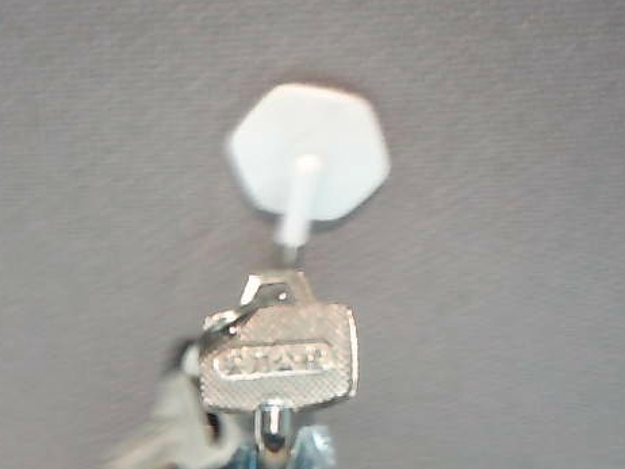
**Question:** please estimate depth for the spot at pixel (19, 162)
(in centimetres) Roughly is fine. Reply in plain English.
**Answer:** Around 13 cm.

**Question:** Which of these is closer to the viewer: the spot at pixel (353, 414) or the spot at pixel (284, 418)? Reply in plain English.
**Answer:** The spot at pixel (284, 418), it seems.

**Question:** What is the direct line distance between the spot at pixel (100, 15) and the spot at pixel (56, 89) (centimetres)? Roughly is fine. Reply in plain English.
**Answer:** That's roughly 2 cm.

